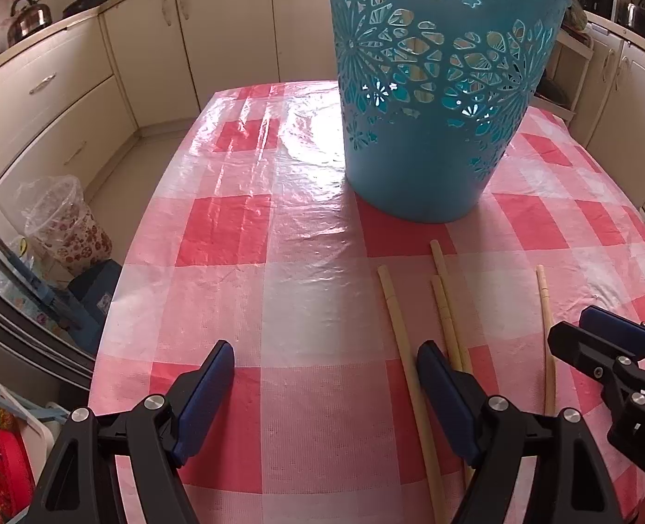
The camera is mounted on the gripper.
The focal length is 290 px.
### Which is the far one, point column 342, row 198 or point column 383, row 499?
A) point column 342, row 198
B) point column 383, row 499
A

### Give me the range from the camera to point column 387, row 275.
A) 0.148m
B) 0.042m
C) 0.064m
D) 0.097m
A

### In this picture, how far from the camera is point column 179, row 92?
A) 0.397m
B) 0.959m
C) 0.617m
B

### Report the depth value at point column 235, row 501.
A) 0.081m
B) 0.038m
A

### In this picture, how far from the camera is point column 433, row 122?
A) 0.111m
B) 0.175m
A

### Point column 354, row 298 — depth?
A) 0.078m
B) 0.455m
C) 0.252m
D) 0.140m
D

